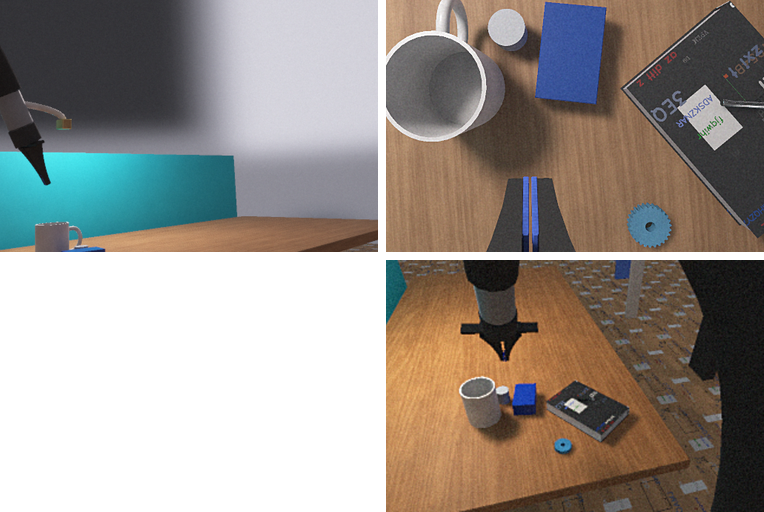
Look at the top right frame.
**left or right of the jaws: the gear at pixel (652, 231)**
I'd say right.

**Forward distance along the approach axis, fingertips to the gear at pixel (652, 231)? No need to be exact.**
Around 11 centimetres forward.

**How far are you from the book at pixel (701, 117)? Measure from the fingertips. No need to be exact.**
About 21 centimetres straight-line.

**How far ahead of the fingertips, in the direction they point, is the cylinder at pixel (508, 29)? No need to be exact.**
18 centimetres forward.

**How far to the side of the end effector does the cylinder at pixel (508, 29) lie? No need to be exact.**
It comes to 2 centimetres to the left.

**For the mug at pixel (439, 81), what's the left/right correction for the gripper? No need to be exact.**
9 centimetres to the left, more or less.

